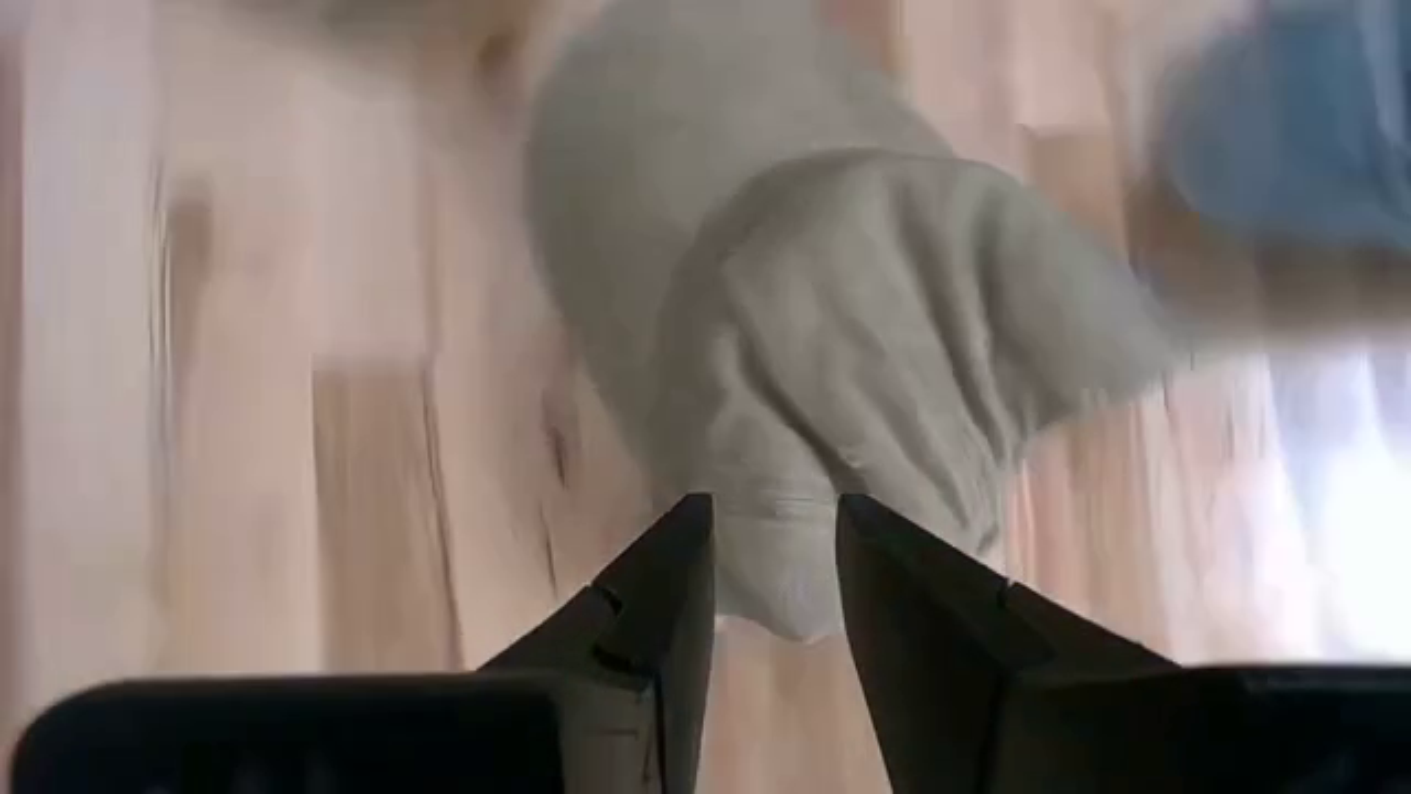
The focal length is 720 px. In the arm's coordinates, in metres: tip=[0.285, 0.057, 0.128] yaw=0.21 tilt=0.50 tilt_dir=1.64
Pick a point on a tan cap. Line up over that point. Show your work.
Tan cap: pixel (849, 351)
Where the gripper would land: (728, 507)
Error right in the image ≈ 0.033 m
Error up in the image ≈ 0.045 m
Image right, in the arm's axes = (cos(yaw), sin(yaw)) = (cos(0.21), sin(0.21)) = (0.978, 0.208)
Image up, in the arm's axes = (-sin(yaw), cos(yaw)) = (-0.208, 0.978)
Move = error right · image right + error up · image up = 0.033 · (0.978, 0.208) + 0.045 · (-0.208, 0.978) = (0.023, 0.051) m
Goal = tip + move = (0.285, 0.057) + (0.023, 0.051) = (0.308, 0.108) m
Length of the move = √(0.023² + 0.051²) = 0.056 m
Lined up to begin with (within 0.02 m)? 0.056 ≥ 0.02, so no
